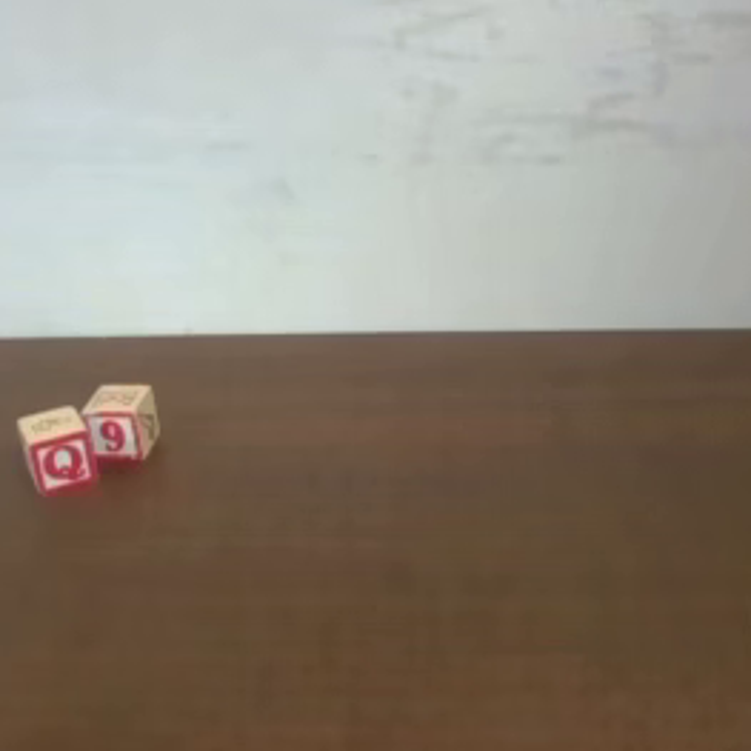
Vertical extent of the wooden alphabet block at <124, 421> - 3.2 centimeters
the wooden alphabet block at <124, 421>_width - 3.7 centimeters
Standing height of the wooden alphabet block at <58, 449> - 3.2 centimeters
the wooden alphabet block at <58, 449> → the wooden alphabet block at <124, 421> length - 3.7 centimeters
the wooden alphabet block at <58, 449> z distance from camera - 45.5 centimeters
